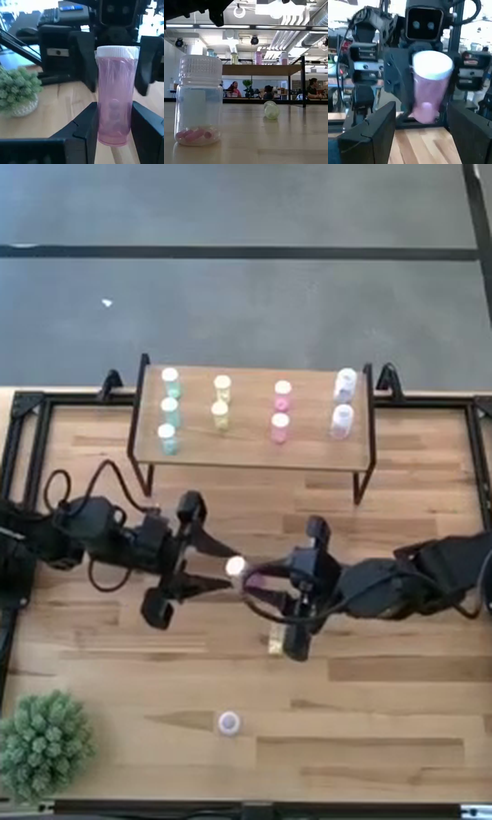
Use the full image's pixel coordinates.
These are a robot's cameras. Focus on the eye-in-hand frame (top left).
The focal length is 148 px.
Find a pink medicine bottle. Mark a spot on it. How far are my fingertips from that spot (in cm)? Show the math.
Where the fingertips would meet: at (115, 107), depth ≈ 10.9 cm
Pink medicine bottle: at (114, 98), depth ≈ 9.3 cm
Ahead = object depth − fingertip depth = 9.3 − 10.9 = -1.6 cm
Right of the fingertips ≈ -0.2 cm
Down from the fingertips ≈ -0.8 cm
Straight-line distance = √(ahead² + right² + down²) = √((-1.6)² + (-0.2)² + (-0.8)²) = 1.8 cm
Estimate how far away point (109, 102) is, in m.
0.094
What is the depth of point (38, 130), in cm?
40.7
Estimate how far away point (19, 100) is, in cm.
38.5
